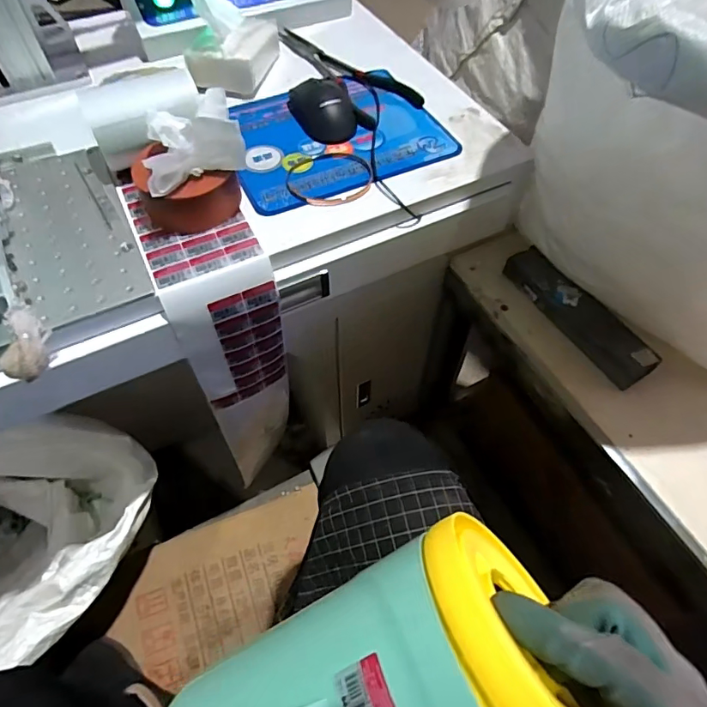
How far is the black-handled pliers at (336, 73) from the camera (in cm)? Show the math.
Opposite edges: (279, 35), (424, 100)
True size across the view ≈ 21.7 cm
Size in pixels = √((424 - 279)² + (100 - 35)²) = 159 px
Focal length ≈ 490 px
Distance from the camera = focal length × true size / size in pixels = 490 × 21.7 / 159 = 66.9 cm
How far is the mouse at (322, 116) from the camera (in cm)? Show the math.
Opposite edges: (287, 107), (353, 107)
True size across the view ≈ 8.1 cm
Size in pixels = 353 - 287 = 66 px
Distance from the camera = focal length × true size / size in pixels = 490 × 8.1 / 66 = 60.1 cm
